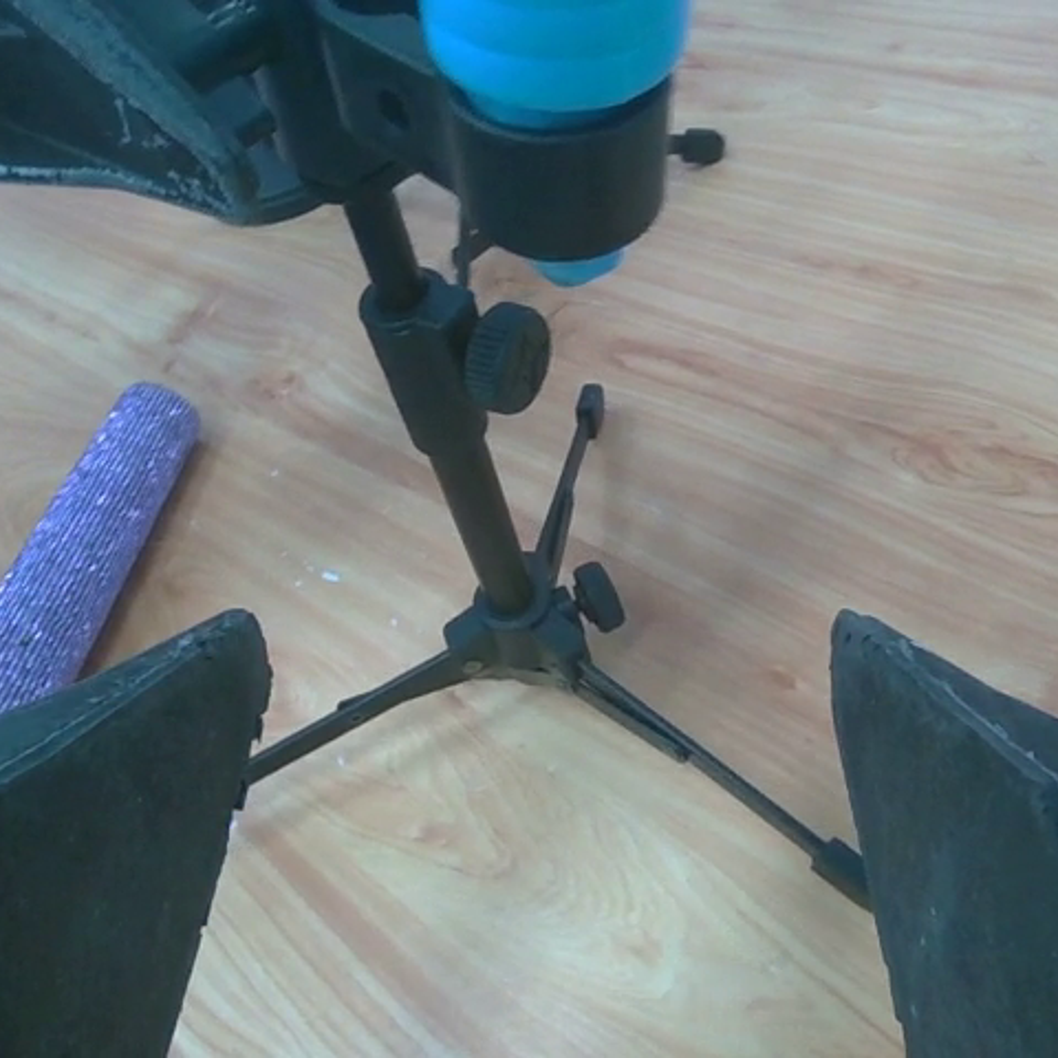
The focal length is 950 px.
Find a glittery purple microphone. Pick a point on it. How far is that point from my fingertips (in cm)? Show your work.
Where the fingertips would meet: at (538, 638), depth ≈ 14.9 cm
Glittery purple microphone: at (25, 649), depth ≈ 33.5 cm
Forward = object depth - fingertip depth = 33.5 - 14.9 = 18.6 cm
Right of the fingertips ≈ -19.1 cm
Down from the fingertips ≈ 2.7 cm
Total distance = √(forward² + right² + down²) = √(18.6² + (-19.1)² + 2.7²) = 26.8 cm
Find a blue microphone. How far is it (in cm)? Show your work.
Position in the image: (549, 60)
Opposite edges: (437, 65), (673, 65)
Size in the image = 673 - 437 = 236 px
True size ≈ 2.9 cm
Distance = focal length · true size / size in the image = 950 · 2.9 / 236 = 11.7 cm
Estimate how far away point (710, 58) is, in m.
0.531
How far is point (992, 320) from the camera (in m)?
0.364
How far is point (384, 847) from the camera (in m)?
0.295
